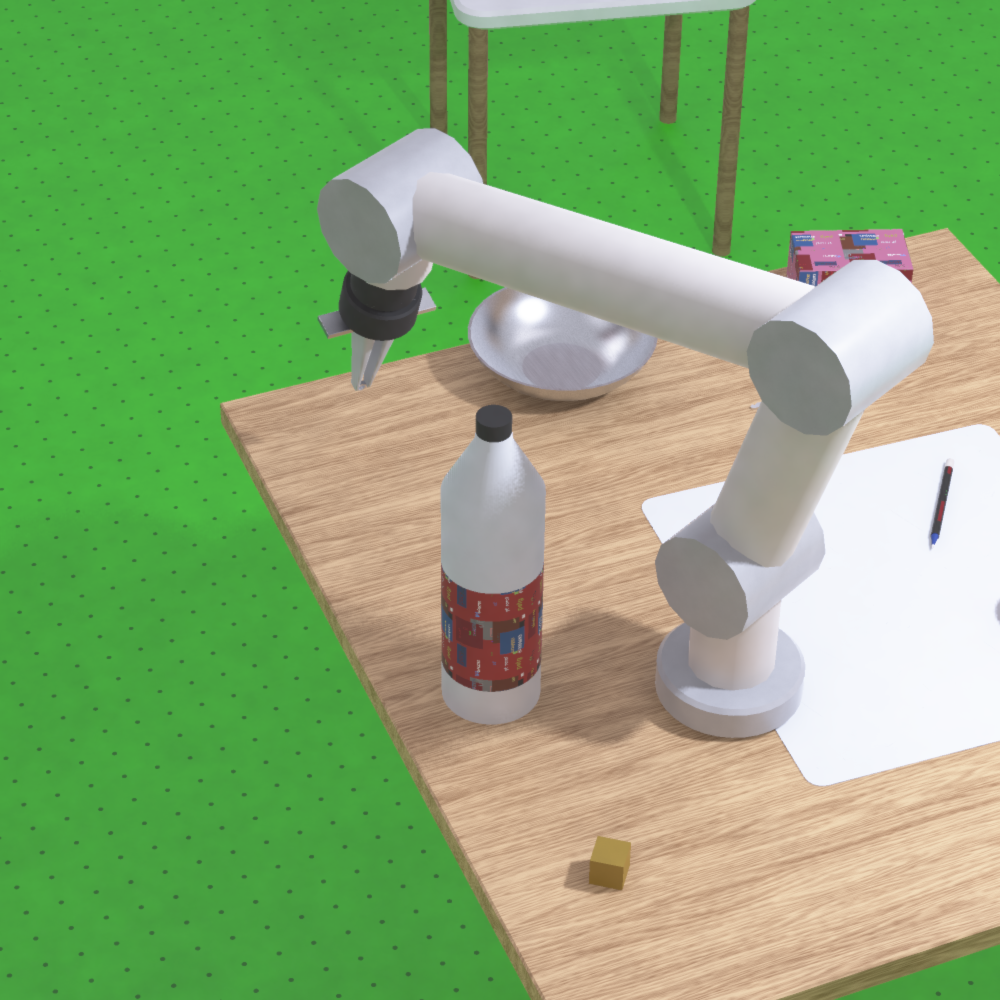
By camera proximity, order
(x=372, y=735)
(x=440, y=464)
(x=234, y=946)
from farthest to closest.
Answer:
(x=372, y=735) → (x=234, y=946) → (x=440, y=464)

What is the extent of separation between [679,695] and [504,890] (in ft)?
0.82

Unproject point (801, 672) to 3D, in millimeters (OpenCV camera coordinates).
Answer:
(265, 152, 2396)

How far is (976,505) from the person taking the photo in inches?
103.31

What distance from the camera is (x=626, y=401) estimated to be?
2744mm

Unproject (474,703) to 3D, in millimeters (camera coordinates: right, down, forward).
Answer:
(-22, 178, 2379)

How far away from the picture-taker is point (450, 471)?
2270 millimetres

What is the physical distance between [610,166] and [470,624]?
7.040 ft

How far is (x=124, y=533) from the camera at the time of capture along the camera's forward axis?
366.5 centimetres

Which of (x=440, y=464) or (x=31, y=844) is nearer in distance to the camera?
(x=440, y=464)

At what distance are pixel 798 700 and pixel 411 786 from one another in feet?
3.29

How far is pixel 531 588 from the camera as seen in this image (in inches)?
90.89

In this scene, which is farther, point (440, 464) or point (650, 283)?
point (440, 464)

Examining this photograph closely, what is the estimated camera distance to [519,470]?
2.24 meters

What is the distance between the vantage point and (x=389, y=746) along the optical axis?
3.37 metres

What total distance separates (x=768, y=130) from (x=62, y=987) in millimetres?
2020

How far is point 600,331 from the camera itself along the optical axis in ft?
9.23
